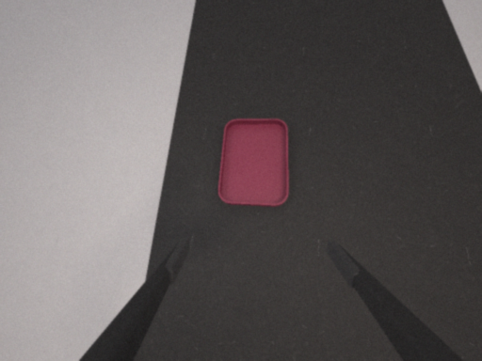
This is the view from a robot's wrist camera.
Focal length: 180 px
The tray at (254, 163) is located 31 cm from the end effector's fingertips.
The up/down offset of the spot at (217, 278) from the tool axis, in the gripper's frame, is 21 cm down.
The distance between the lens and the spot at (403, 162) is 40 cm.
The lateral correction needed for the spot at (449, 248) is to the right.
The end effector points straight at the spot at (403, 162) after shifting 35 cm to the right and 2 cm up.
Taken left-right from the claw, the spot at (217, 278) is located 7 cm to the left.
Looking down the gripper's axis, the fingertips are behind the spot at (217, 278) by 18 cm.
